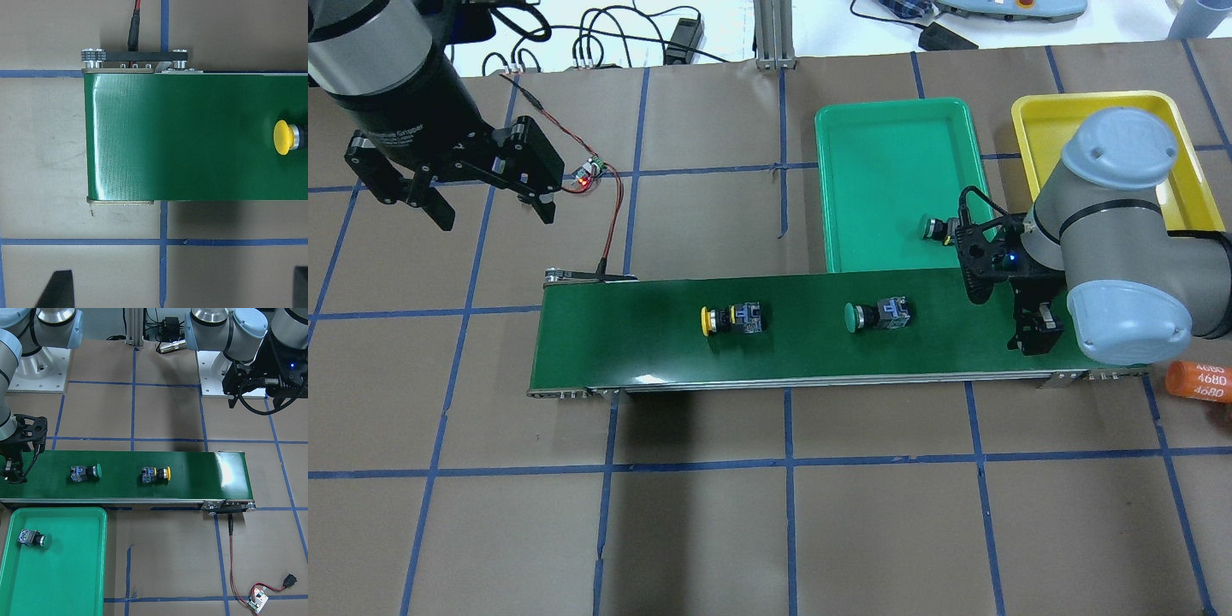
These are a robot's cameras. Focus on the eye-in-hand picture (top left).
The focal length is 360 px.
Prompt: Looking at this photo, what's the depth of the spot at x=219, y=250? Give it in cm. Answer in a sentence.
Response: From where the picture was taken, the spot at x=219, y=250 is about 53.1 cm away.

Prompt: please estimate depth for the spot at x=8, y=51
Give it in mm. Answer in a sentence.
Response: The distance between the lens and the spot at x=8, y=51 is 465 mm.

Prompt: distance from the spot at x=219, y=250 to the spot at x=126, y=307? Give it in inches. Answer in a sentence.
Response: The distance separating the spot at x=219, y=250 and the spot at x=126, y=307 is roughly 6.5 in.

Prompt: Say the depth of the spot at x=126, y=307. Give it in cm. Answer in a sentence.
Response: The range from the camera to the spot at x=126, y=307 is 55.1 cm.

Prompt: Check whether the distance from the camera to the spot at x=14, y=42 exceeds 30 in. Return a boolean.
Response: false

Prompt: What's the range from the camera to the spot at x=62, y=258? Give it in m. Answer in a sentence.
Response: In this image, the depth of the spot at x=62, y=258 is roughly 0.532 m.

